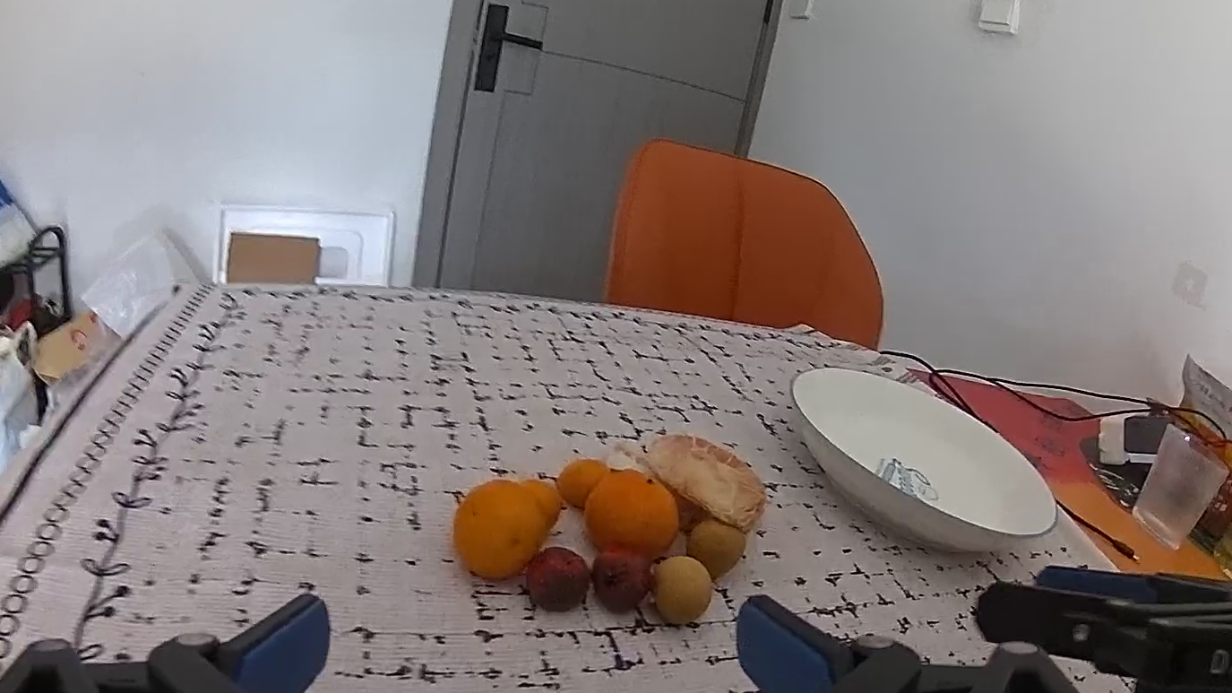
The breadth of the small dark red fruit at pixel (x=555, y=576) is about 25 mm.
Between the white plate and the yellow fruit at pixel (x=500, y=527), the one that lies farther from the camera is the white plate.
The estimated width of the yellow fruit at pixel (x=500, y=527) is 35 mm.
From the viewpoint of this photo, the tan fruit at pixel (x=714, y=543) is 282 mm away.
